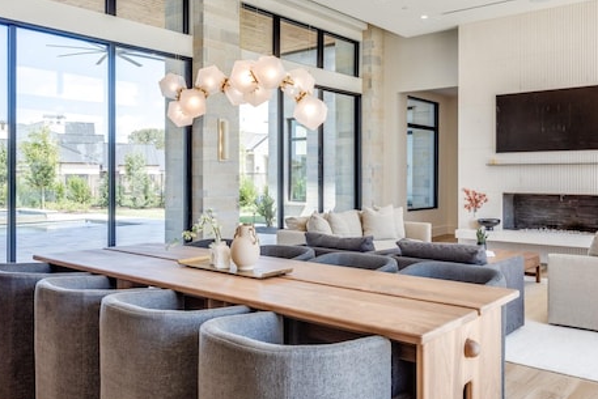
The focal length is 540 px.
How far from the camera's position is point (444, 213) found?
1184cm

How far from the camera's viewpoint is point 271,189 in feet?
27.5

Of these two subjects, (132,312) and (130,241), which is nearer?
(132,312)

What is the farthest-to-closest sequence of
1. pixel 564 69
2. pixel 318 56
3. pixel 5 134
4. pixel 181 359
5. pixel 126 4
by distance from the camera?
pixel 318 56
pixel 564 69
pixel 126 4
pixel 5 134
pixel 181 359

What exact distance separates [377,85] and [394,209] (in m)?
3.30

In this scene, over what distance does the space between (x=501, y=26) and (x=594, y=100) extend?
182 cm

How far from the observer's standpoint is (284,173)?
8.61 m

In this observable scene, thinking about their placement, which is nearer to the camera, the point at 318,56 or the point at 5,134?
the point at 5,134

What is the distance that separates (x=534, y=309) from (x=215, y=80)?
3.71 metres

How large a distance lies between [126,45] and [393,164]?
560 cm

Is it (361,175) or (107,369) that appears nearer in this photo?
(107,369)

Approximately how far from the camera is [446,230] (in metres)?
11.8

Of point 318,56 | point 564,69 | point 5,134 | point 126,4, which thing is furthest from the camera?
point 318,56

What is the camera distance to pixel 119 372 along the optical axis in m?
2.20

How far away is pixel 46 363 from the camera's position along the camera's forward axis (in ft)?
8.60

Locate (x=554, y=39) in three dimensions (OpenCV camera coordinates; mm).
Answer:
(3767, -2358, 7856)

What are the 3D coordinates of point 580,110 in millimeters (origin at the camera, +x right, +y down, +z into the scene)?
(3980, -1261, 7581)

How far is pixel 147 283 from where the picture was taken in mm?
2800

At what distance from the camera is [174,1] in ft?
22.3

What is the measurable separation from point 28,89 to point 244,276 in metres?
3.83

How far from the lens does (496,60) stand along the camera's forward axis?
27.5ft

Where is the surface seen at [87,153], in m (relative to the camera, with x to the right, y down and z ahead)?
(-2.36, -0.51, 5.98)

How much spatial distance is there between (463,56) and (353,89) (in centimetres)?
204
